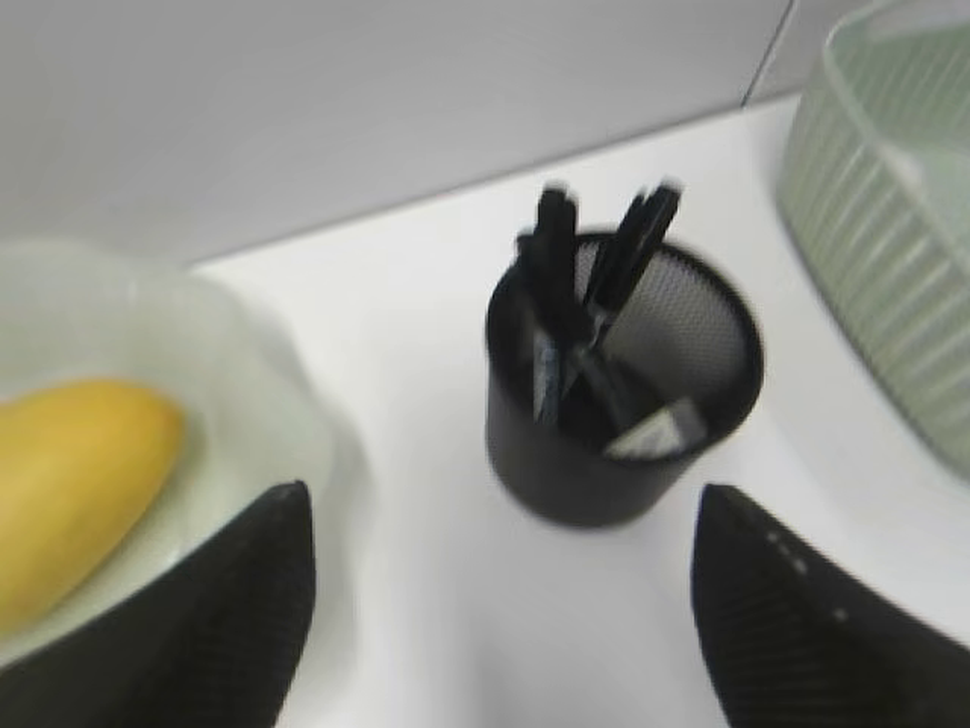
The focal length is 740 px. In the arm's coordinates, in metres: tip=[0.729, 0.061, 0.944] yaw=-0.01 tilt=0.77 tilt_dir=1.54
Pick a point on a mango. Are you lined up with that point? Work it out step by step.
Mango: pixel (88, 446)
Going straight down, the gripper lands at: (484, 615)
Gap right in the picture ~ -0.128 m
Gap up in the picture ~ 0.048 m
Picture right, in the arm's axes = (cos(yaw), sin(yaw)) = (cos(-0.01), sin(-0.01)) = (1.000, -0.010)
Picture up, in the arm's axes = (-sin(yaw), cos(yaw)) = (0.010, 1.000)
Move = gap right * picture right + gap up * picture up = -0.128 * (1.000, -0.010) + 0.048 * (0.010, 1.000) = (-0.128, 0.049) m
Goal = tip + move = (0.729, 0.061) + (-0.128, 0.049) = (0.601, 0.110) m
Distance to move = sqrt((-0.128)**2 + 0.049**2) = 0.137 m
Lined up (within 0.02 m)? 0.137 >= 0.02, so no
